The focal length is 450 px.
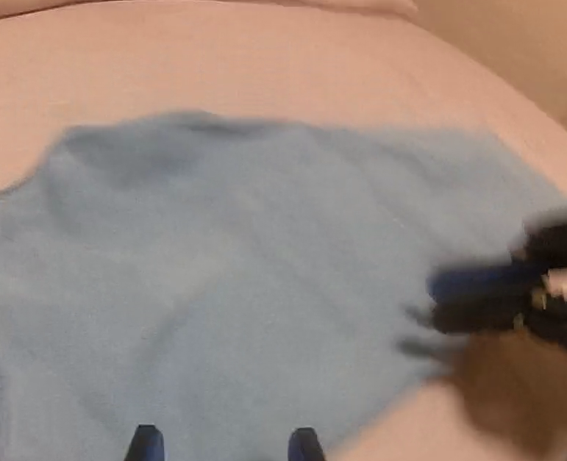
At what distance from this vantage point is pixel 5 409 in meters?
0.11

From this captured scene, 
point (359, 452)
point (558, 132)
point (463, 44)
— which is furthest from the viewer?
point (463, 44)

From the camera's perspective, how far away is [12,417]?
0.371 ft

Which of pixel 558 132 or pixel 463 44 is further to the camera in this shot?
pixel 463 44

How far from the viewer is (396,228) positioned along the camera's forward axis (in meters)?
0.25

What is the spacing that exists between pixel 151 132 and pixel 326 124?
13.0cm

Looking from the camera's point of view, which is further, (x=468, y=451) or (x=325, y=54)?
(x=325, y=54)

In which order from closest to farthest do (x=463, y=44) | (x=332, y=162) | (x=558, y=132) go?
(x=332, y=162)
(x=558, y=132)
(x=463, y=44)

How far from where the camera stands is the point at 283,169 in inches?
10.25

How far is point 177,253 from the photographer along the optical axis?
0.616 ft

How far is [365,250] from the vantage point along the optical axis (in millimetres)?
227

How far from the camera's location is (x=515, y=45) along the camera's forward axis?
1018 millimetres

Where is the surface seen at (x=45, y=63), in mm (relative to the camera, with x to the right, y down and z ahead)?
(-175, -139, 301)

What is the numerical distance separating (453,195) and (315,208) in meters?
0.12

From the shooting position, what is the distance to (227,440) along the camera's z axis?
131 millimetres

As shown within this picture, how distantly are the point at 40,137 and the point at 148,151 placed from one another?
0.06 meters

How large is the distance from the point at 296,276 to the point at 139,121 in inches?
5.37

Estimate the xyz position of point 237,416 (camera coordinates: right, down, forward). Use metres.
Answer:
(-0.015, 0.060, 0.139)

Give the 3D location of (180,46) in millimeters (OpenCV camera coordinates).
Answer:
(-86, -168, 377)

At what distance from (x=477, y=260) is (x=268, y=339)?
0.15 m

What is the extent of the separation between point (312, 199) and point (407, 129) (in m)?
0.17

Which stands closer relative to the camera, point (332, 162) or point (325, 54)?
point (332, 162)

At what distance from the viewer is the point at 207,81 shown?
1.076 ft
